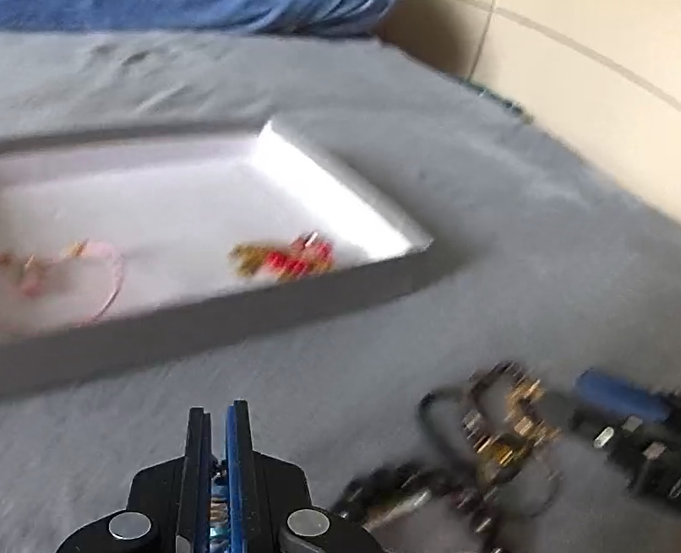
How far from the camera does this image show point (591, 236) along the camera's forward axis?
0.54 metres

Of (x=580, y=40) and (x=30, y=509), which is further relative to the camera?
(x=580, y=40)

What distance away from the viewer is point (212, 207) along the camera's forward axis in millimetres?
349

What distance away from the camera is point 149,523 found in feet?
0.23

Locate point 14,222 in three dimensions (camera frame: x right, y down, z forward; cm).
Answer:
(-19.7, -3.6, 27.3)

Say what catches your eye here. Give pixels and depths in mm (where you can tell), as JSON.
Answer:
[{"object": "shallow grey tray", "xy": [68, 359], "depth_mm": 187}, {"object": "pink necklace", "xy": [51, 279]}]

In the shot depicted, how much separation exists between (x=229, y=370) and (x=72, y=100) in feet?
1.26

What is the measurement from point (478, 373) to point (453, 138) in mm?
452

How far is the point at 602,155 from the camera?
4.254ft

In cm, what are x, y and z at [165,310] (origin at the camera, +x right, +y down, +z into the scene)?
(-7.1, 1.4, 20.4)

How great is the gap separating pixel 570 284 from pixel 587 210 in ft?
0.73

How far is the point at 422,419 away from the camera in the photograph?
0.820 feet

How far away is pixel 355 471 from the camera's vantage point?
21.3cm

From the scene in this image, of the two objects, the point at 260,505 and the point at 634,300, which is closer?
the point at 260,505

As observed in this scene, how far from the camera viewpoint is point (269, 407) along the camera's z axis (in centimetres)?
22.7

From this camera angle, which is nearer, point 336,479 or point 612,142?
point 336,479

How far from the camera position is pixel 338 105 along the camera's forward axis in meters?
0.66

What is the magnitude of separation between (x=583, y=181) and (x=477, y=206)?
29.5cm
